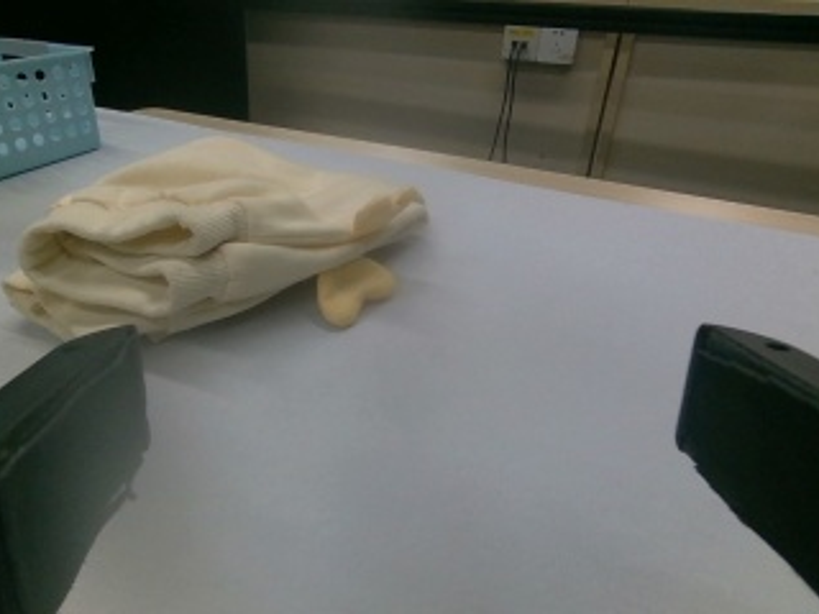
What's the real length of the cream cloth, longest dimension? Answer: ~19.3 centimeters
Estimate depth: the basket. Answer: ~42.9 centimeters
